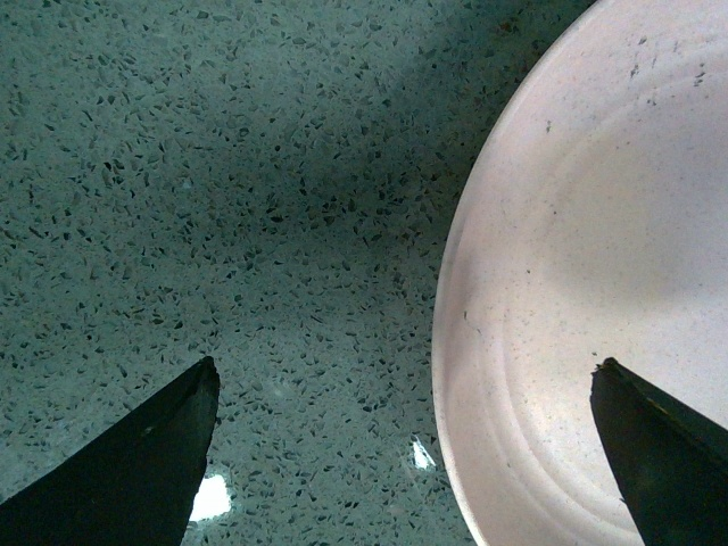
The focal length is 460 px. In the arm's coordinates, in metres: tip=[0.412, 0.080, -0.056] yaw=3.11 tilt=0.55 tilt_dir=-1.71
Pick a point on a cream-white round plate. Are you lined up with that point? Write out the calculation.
Cream-white round plate: at (587, 250)
Spot straight below the gripper: (382, 353)
Gap right in the picture ≈ 0.063 m
Gap up in the picture ≈ 0.033 m
Picture right, in the arm's axes = (cos(yaw), sin(yaw)) = (cos(3.11), sin(3.11)) = (-1.000, 0.032)
Picture up, in the arm's axes = (-sin(yaw), cos(yaw)) = (-0.032, -1.000)
Move = gap right × picture right + gap up × picture up = 0.063 × (-1.000, 0.032) + 0.033 × (-0.032, -1.000) = (-0.064, -0.031) m
New position = tip + move = (0.412, 0.080) + (-0.064, -0.031) = (0.348, 0.049) m
Length of the move = √((-0.064)² + (-0.031)²) = 0.071 m
Lined up (within 0.02 m)? 0.071 ≥ 0.02, so no
